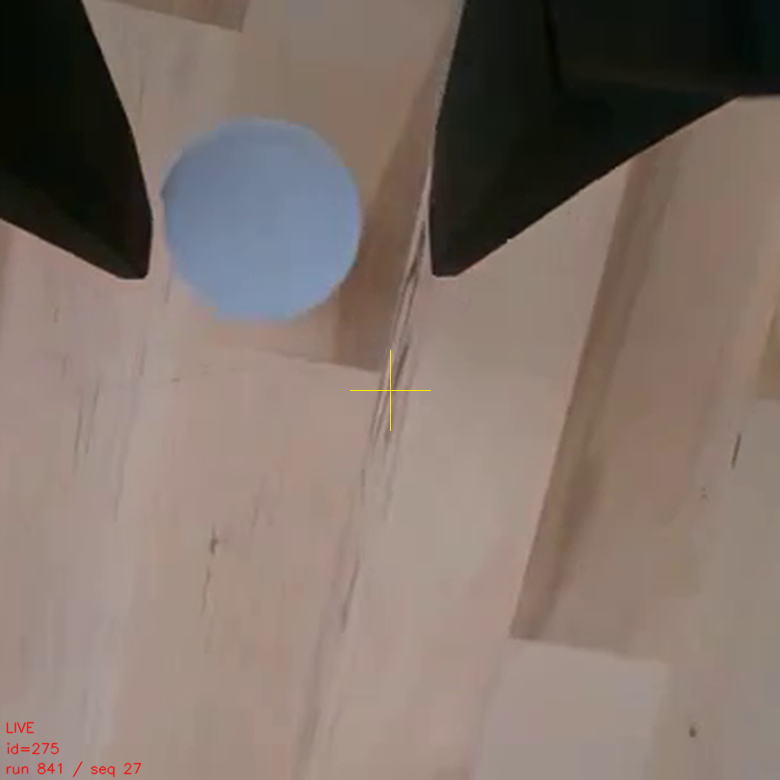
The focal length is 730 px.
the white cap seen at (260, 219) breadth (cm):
2.4
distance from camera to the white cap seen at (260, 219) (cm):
9.1
